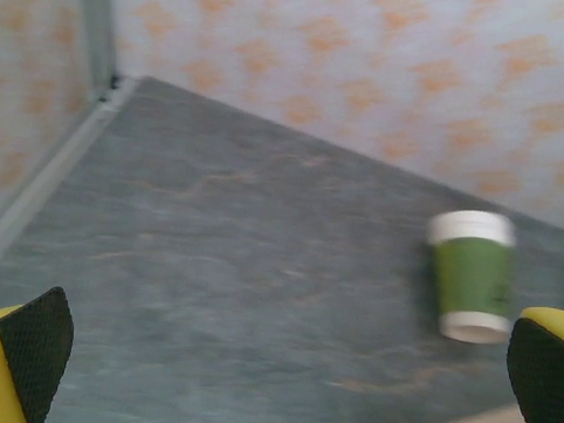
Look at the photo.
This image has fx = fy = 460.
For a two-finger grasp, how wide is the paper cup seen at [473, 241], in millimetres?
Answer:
75 millimetres.
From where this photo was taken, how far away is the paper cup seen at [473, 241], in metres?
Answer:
0.505 metres.
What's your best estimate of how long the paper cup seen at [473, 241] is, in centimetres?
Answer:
14.2 centimetres.
